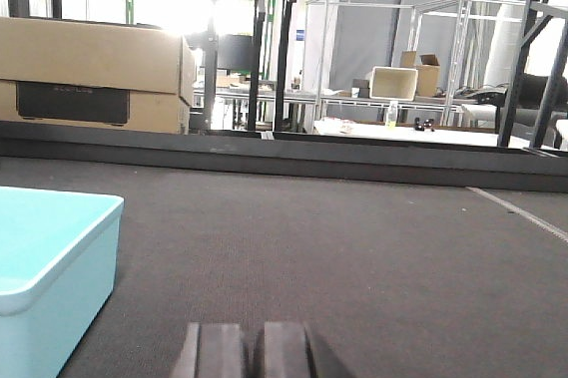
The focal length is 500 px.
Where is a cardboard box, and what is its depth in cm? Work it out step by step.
Position in the image: (69, 74)
Edges: (71, 124), (80, 21)
Apparent size = sqrt((80 - 71)^2 + (124 - 21)^2) = 103 px
Real size: about 20.7 cm
Distance = focal length * real size / apparent size = 500 * 20.7 / 103 = 100.5 cm
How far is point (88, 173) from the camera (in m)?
0.993
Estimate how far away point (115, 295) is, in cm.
51.6
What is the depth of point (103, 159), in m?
1.085
